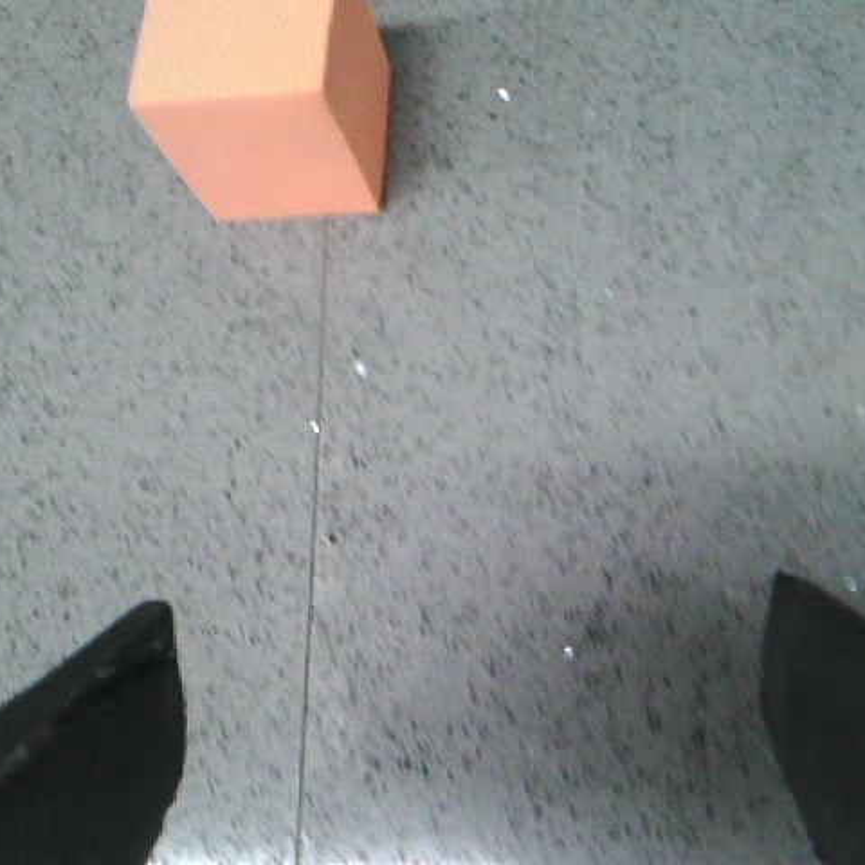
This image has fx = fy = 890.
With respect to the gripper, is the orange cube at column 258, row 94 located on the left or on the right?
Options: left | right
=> left
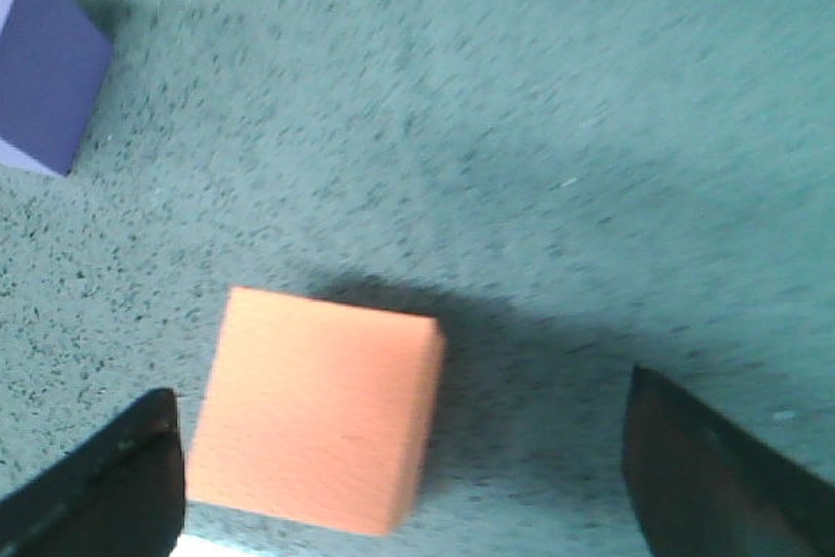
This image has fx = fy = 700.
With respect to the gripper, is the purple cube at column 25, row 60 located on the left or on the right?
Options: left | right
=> left
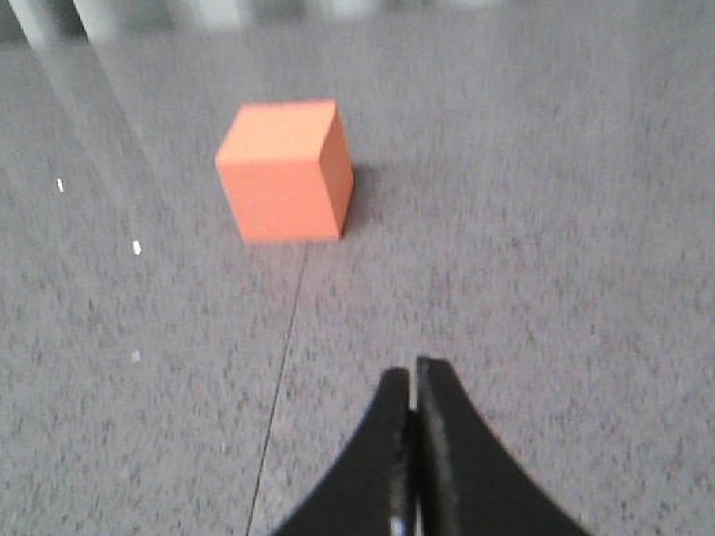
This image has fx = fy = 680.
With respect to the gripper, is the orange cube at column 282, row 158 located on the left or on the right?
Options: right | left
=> left
